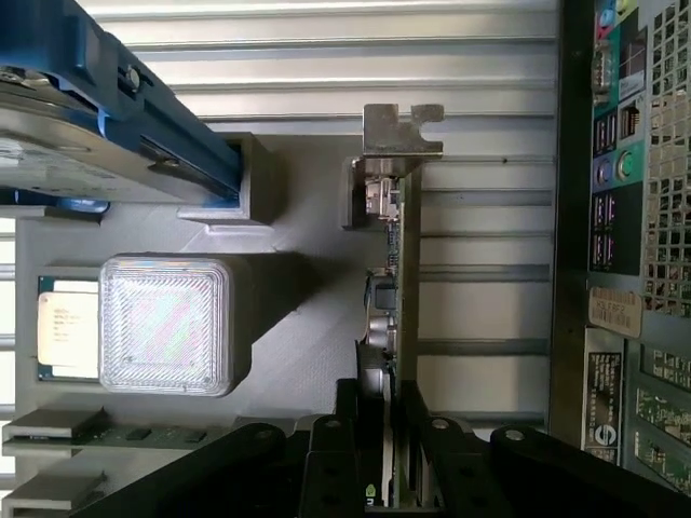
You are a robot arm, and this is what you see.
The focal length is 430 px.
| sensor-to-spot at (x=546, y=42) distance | 220 millimetres |
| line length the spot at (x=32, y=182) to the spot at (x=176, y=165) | 77 millimetres |
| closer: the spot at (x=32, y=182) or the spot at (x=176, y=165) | the spot at (x=176, y=165) |
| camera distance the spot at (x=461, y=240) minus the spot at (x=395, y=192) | 80 millimetres |
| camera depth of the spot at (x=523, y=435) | 100 millimetres |
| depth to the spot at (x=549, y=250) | 223 millimetres |
